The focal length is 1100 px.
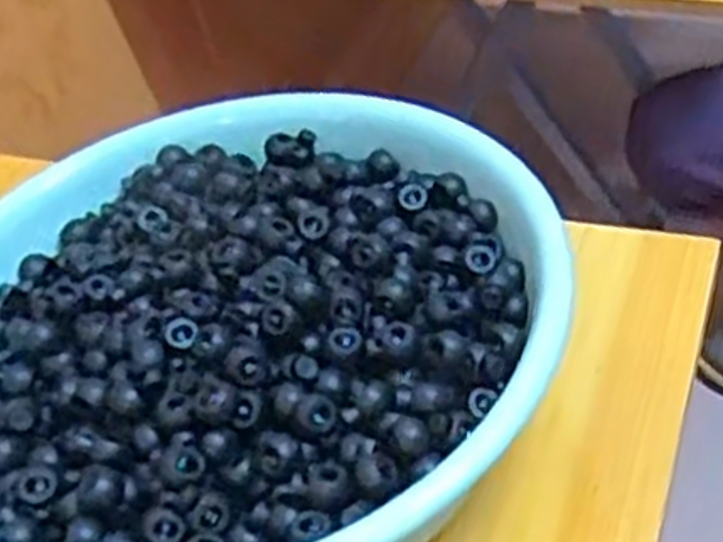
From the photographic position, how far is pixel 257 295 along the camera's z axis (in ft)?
1.641

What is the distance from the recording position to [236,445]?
1.531ft

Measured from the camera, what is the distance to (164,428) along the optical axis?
473 mm

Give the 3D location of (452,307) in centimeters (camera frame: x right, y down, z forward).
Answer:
(4.1, 1.6, 48.4)

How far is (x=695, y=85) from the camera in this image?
0.942 meters

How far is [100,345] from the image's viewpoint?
511 mm

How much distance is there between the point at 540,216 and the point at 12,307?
0.254 m

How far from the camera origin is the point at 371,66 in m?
1.110

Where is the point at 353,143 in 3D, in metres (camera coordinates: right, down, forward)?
(-0.003, -0.068, 0.591)

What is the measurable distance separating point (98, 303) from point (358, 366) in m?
0.135

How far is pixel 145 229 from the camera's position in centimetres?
56.1

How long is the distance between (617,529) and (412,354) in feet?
0.408

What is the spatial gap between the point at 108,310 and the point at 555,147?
2.414 ft

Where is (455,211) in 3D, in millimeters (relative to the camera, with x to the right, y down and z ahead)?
(48, -30, 549)

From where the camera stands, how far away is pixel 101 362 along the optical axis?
0.505 meters

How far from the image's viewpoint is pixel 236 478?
1.504 feet
